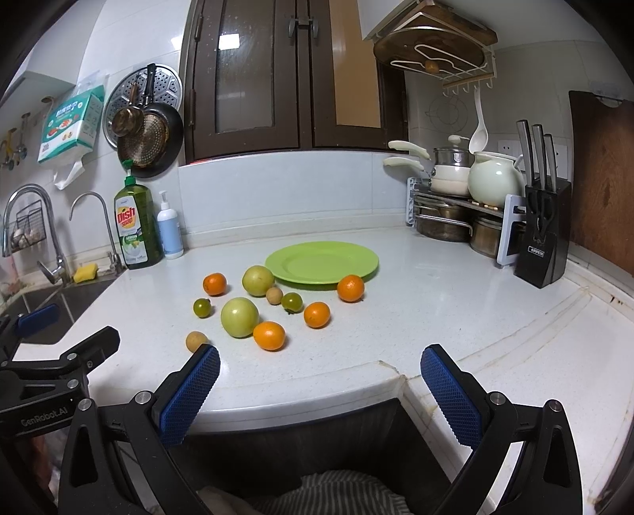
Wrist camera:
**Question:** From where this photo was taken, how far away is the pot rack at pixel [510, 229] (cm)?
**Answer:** 40.6 cm

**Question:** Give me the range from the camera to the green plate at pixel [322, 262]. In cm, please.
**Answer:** 49.9 cm

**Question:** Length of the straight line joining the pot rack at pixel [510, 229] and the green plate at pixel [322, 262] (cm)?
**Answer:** 42.6 cm

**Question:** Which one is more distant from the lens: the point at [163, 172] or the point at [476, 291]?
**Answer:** the point at [163, 172]

